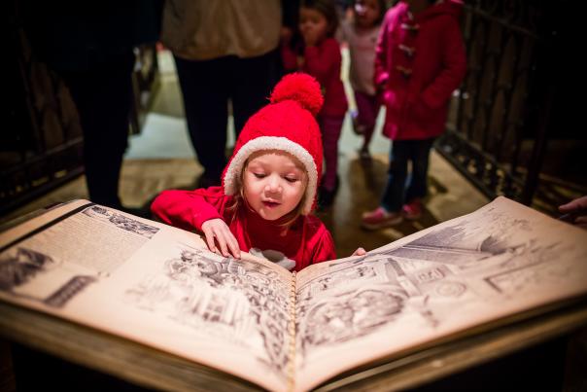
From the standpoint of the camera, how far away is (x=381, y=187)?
2.54m

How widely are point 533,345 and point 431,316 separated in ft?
0.39

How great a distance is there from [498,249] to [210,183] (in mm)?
1578

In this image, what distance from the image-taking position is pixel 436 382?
59cm

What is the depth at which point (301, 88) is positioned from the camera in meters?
1.01

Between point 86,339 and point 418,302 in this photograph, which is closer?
point 86,339

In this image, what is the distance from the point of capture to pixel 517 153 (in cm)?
224

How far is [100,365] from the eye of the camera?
52 cm

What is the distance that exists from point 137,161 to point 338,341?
2.45 m

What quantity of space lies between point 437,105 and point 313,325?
1430 mm

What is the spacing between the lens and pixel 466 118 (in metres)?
2.97

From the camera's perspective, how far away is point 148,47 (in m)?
4.09

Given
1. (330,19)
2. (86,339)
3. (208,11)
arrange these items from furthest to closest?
(330,19) → (208,11) → (86,339)

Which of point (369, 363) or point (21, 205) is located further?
point (21, 205)

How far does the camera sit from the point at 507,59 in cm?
258

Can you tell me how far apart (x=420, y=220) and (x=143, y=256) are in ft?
5.64

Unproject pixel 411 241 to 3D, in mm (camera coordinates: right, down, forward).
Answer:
(210, 81, 826)

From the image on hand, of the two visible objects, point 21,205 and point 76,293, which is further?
point 21,205

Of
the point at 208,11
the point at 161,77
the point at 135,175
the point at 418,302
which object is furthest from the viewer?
the point at 161,77

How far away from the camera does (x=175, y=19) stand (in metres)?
1.72

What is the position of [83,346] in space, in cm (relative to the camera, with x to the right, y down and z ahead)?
(-24, 17, 52)

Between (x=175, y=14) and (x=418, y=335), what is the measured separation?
154 cm

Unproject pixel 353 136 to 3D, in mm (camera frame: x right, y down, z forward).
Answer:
(417, -413, 3242)
